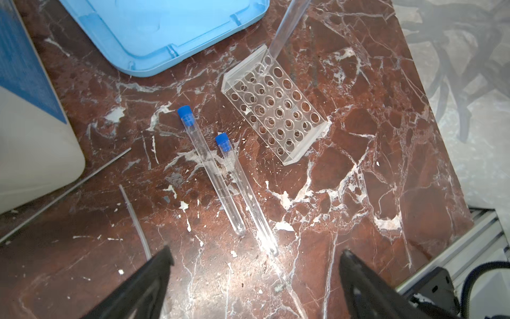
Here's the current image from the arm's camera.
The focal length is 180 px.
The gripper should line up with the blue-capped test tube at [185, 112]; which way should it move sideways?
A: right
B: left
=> B: left
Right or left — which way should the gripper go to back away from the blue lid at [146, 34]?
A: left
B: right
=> B: right
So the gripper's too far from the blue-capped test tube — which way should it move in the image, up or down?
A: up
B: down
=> A: up
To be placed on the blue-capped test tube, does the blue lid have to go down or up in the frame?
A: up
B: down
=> B: down
